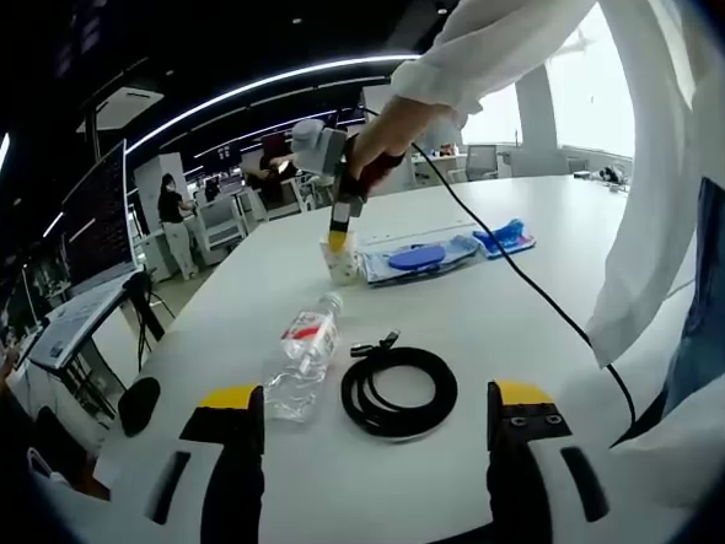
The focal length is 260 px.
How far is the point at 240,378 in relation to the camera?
282 millimetres

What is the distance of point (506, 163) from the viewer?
8.484 feet

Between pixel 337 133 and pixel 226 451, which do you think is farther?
pixel 337 133

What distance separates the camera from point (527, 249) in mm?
431

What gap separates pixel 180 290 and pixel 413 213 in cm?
333.8

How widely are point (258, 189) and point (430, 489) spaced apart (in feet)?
8.78

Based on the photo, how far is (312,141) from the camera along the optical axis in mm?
293

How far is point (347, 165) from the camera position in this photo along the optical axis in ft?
1.05

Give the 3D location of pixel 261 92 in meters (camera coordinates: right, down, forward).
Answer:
(-2.118, -3.632, 4.054)

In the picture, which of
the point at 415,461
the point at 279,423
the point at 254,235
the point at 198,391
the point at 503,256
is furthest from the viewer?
the point at 254,235

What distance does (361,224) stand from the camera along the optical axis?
0.78 metres

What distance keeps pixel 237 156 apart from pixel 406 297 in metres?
3.65

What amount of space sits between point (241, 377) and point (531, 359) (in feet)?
1.12

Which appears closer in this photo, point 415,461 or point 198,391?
point 415,461

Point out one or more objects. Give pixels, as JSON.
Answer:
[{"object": "cable", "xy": [401, 391]}]

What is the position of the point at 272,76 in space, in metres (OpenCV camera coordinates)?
(-1.570, -3.268, 3.247)

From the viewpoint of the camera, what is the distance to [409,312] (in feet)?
1.13

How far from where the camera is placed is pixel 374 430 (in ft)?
0.63
